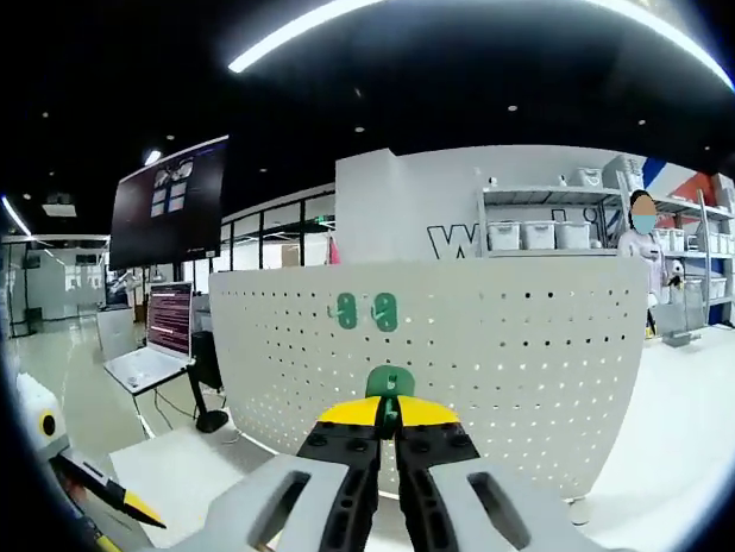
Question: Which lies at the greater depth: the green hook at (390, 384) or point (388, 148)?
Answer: point (388, 148)

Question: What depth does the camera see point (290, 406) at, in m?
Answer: around 0.357m

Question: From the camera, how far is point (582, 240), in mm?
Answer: around 1575mm

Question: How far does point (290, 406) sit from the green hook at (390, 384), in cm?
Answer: around 32.0cm

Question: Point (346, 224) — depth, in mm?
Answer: around 2946mm

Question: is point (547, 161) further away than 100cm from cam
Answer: yes

